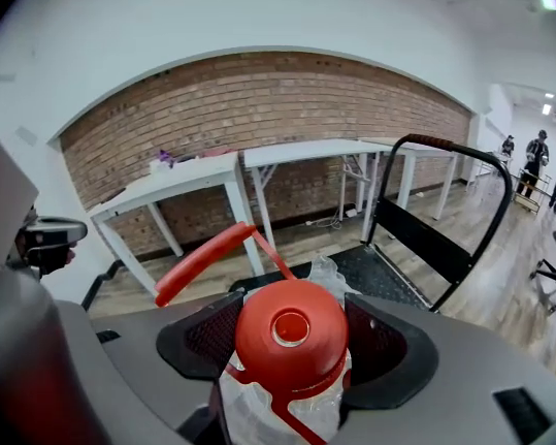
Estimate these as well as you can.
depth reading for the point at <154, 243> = 50.1 in
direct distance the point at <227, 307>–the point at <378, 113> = 67.4 in
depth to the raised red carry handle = 4.6 in
